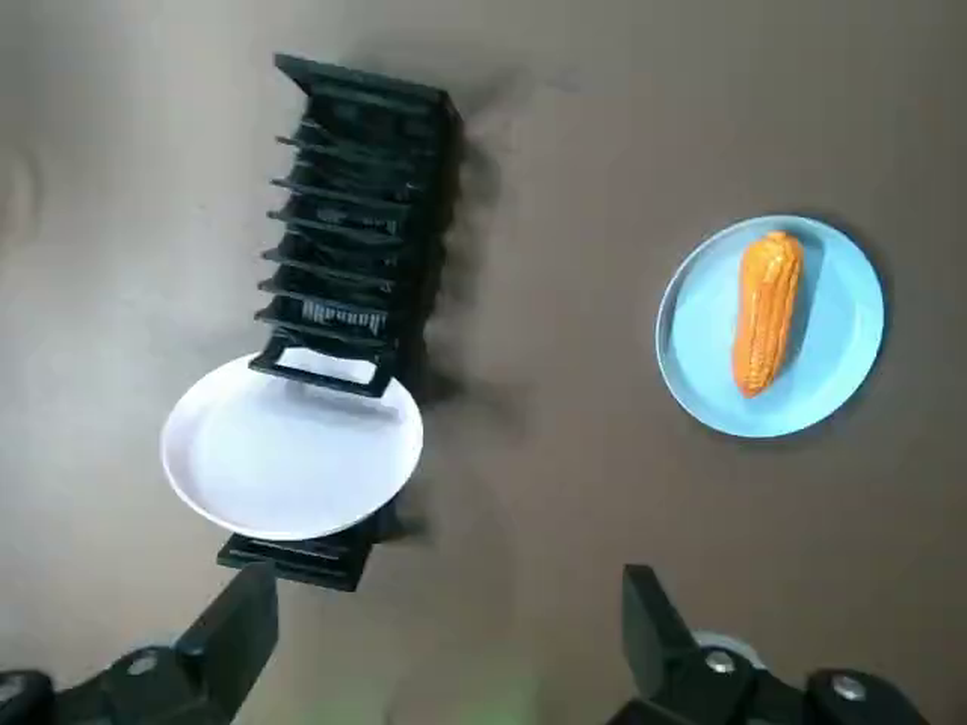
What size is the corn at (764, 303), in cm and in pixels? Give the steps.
Actual size: about 13.5 cm
Edges: (746, 398), (778, 231)
Size in the image = sqrt((778 - 746)^2 + (398 - 231)^2) = 170 px
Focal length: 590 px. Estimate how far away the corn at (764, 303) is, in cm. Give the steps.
Depth = focal length * actual size / size in the image = 590 * 13.5 / 170 = 46.9 cm
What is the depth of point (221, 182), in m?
0.486
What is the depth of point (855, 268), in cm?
47.3
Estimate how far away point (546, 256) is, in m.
0.491
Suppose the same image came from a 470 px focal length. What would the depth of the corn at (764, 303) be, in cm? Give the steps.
Depth = focal length * actual size / size in the image = 470 * 13.5 / 170 = 37.3 cm
